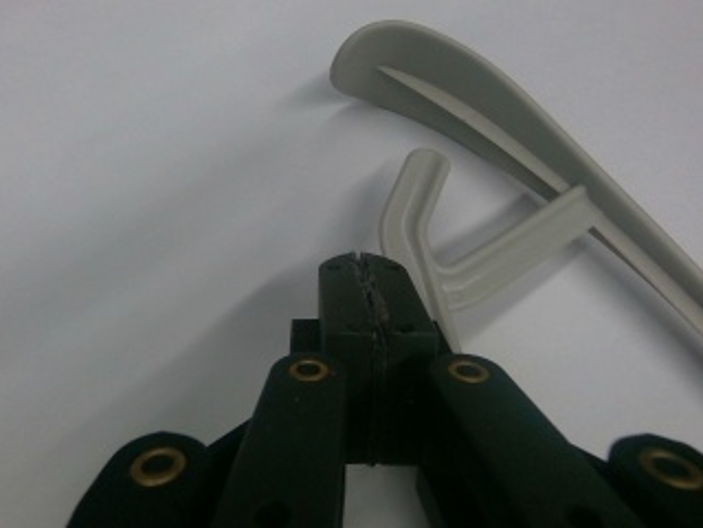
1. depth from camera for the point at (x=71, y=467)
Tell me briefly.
Its depth is about 0.101 m.
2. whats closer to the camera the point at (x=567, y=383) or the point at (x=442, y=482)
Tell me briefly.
Going with the point at (x=442, y=482).
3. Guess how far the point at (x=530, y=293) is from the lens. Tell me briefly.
0.130 m or so.
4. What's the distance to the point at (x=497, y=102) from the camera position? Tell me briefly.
0.132 m.
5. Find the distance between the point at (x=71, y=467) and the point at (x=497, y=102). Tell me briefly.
Looks like 0.139 m.
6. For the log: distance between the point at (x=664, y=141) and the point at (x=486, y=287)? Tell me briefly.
Just about 0.095 m.
